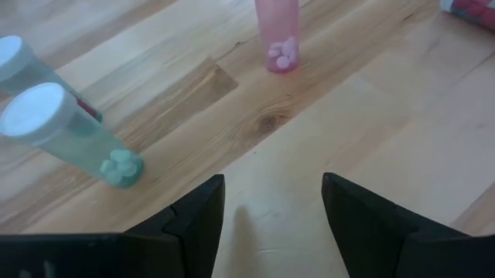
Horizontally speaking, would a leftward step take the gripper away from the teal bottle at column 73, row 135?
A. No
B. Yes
A
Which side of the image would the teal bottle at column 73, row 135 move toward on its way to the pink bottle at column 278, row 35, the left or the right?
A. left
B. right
B
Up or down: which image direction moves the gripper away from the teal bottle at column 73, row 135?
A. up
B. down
B
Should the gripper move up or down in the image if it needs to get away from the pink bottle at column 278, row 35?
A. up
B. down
B
